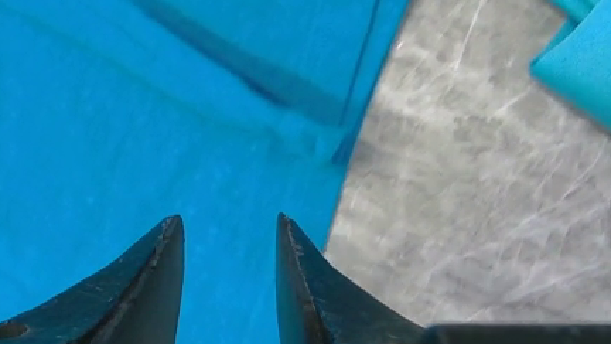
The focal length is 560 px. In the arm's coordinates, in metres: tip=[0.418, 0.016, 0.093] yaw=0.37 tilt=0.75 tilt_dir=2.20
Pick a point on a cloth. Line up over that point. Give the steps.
Cloth: pixel (68, 36)
Spot straight below the gripper: (281, 178)
Offset right in the image ~ -0.090 m
Offset up in the image ~ 0.058 m
Image right, in the arm's axes = (cos(yaw), sin(yaw)) = (cos(0.37), sin(0.37)) = (0.932, 0.362)
Image up, in the arm's axes = (-sin(yaw), cos(yaw)) = (-0.362, 0.932)
Move = offset right * image right + offset up * image up = -0.090 * (0.932, 0.362) + 0.058 * (-0.362, 0.932) = (-0.105, 0.021) m
Goal = tip + move = (0.418, 0.016) + (-0.105, 0.021) = (0.313, 0.037) m
Distance to move = sqrt((-0.105)**2 + 0.021**2) = 0.107 m
Already lined up (within 0.02 m)? 0.107 >= 0.02, so no
